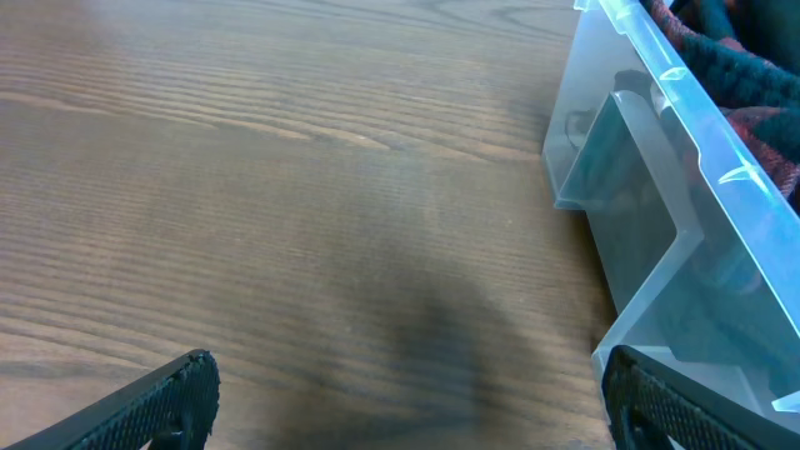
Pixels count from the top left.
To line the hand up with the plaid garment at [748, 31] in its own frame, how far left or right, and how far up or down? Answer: right by 5.7 in and up by 2.8 in
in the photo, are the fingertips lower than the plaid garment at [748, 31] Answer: yes
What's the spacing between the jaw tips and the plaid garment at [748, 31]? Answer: 7.9 in
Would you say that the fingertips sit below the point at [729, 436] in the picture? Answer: no
